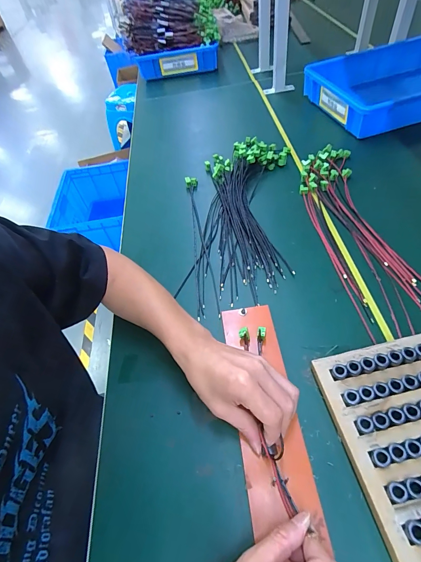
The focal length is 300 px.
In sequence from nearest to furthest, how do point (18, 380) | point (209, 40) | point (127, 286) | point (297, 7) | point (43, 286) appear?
1. point (18, 380)
2. point (43, 286)
3. point (127, 286)
4. point (209, 40)
5. point (297, 7)

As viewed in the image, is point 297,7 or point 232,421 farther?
point 297,7

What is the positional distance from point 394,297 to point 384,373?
0.453 ft

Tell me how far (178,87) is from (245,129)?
16.26 inches

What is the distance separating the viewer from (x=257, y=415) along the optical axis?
0.296m

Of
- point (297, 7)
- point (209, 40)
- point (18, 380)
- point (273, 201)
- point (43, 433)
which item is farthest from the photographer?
point (297, 7)

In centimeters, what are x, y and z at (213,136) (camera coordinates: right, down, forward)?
(0.7, -36.7, 79.9)

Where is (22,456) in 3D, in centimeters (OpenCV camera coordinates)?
(-17.3, 16.1, 27.2)

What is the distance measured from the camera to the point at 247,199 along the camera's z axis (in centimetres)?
61.0

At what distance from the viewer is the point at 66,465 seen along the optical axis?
0.358 metres

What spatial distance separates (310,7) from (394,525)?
1.712m

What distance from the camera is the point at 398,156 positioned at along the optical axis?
0.666 m

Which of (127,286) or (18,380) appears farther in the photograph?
(127,286)

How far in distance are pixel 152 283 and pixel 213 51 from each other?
2.911 feet

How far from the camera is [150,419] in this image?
37.9 centimetres

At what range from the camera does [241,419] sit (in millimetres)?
325

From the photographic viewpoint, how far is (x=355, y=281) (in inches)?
18.69

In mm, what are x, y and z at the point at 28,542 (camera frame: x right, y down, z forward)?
(-175, 251, 280)

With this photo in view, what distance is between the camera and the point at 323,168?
639mm

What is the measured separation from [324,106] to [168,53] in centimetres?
50.9

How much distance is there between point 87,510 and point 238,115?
893mm

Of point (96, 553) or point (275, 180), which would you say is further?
point (275, 180)

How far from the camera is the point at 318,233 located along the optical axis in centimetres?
54.4
